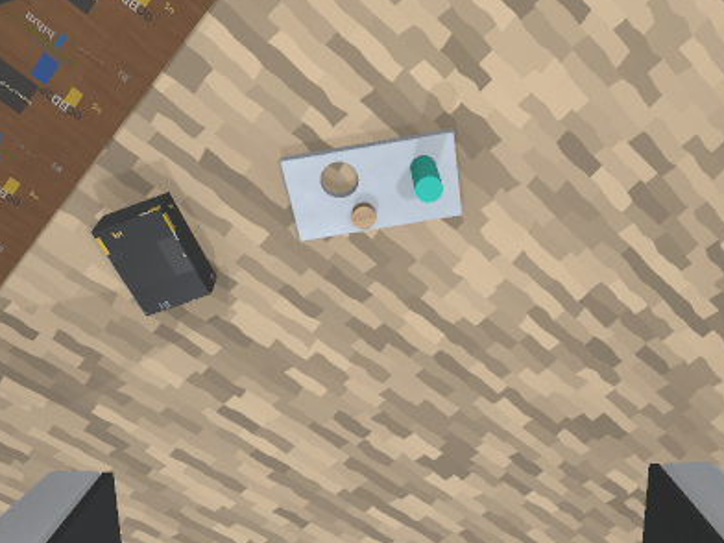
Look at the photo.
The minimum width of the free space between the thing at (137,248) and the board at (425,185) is 2.9 inches.
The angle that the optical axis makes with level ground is 60°.
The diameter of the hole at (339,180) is 1.1 inches.
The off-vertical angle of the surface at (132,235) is 90°.
